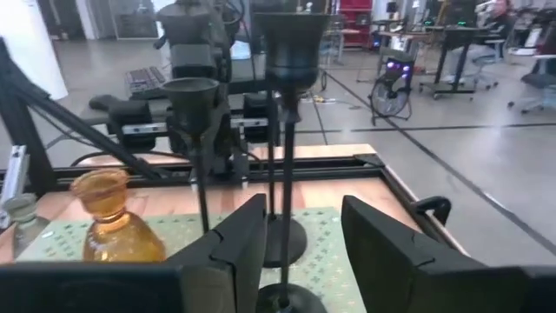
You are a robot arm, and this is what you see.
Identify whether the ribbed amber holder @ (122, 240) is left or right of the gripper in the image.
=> left
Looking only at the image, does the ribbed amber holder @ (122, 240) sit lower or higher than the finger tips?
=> lower
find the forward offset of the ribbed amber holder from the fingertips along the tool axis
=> 88 mm
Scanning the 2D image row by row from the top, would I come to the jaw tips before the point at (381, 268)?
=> yes
